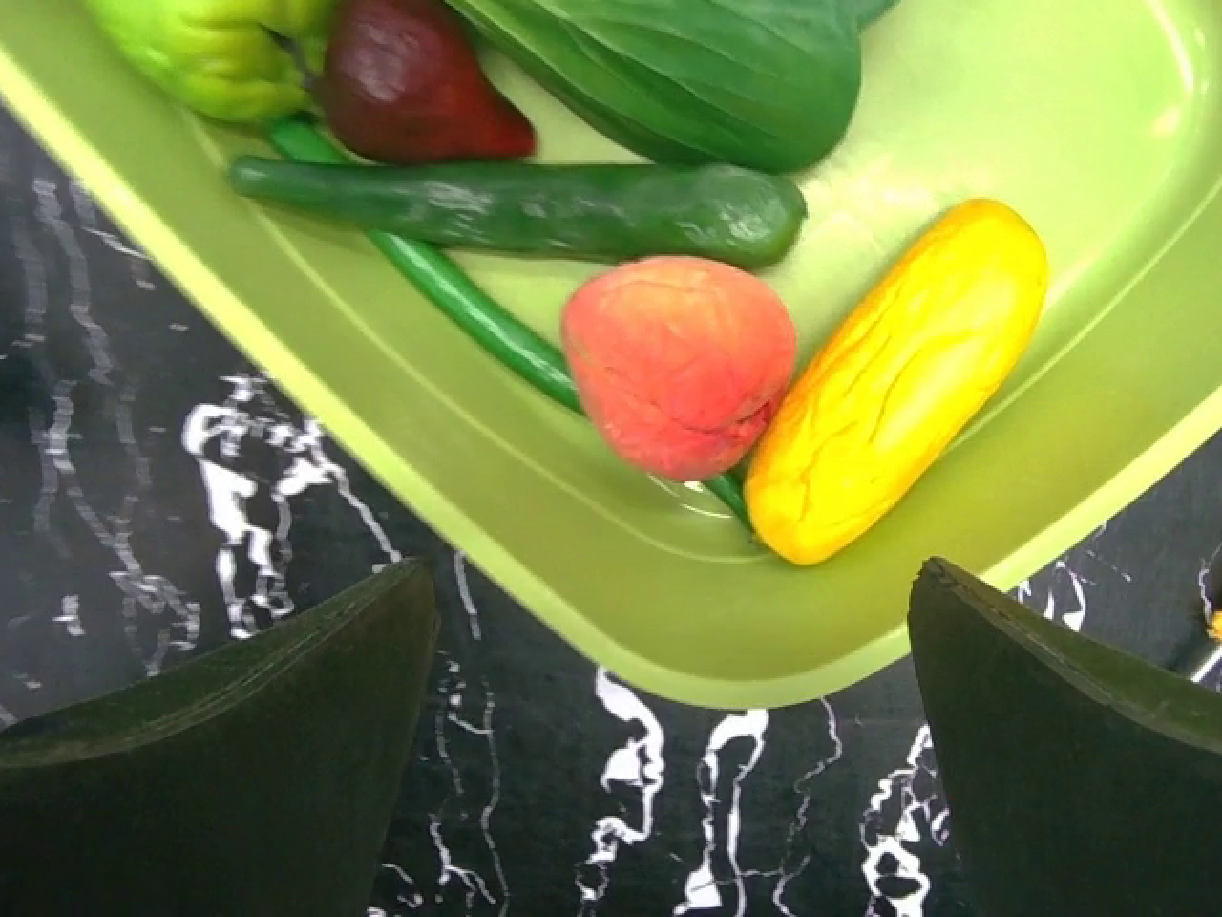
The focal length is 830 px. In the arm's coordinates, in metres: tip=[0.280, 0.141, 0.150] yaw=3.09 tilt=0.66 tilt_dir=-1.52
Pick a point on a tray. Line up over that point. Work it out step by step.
Tray: pixel (1207, 230)
Where the gripper would land: (694, 470)
Error right in the picture: about 0.150 m
Error up in the picture: about 0.067 m
Picture right, in the arm's axes = (cos(yaw), sin(yaw)) = (cos(3.09), sin(3.09)) = (-0.999, 0.052)
Picture up, in the arm's axes = (-sin(yaw), cos(yaw)) = (-0.052, -0.999)
Move = error right * picture right + error up * picture up = 0.150 * (-0.999, 0.052) + 0.067 * (-0.052, -0.999) = (-0.153, -0.059) m
New position = tip + move = (0.280, 0.141) + (-0.153, -0.059) = (0.127, 0.082) m
Distance to move = sqrt((-0.153)^2 + (-0.059)^2) = 0.164 m
Lined up to begin with (within 0.02 m)? 0.164 >= 0.02, so no
